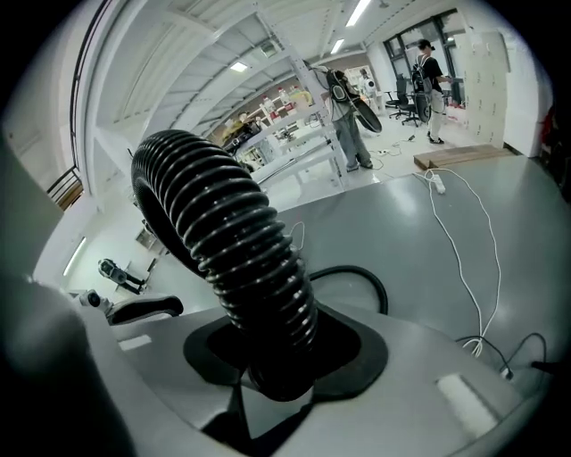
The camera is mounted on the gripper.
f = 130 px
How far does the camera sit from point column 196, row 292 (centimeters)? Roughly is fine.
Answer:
123 cm.
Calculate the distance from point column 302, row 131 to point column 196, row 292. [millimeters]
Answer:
2337 mm.
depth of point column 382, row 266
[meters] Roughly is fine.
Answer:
0.63 m.
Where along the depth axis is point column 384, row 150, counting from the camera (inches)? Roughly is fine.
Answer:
68 in.
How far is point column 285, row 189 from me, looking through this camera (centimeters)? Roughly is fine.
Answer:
205 cm.
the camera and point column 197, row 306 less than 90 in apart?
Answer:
Yes.
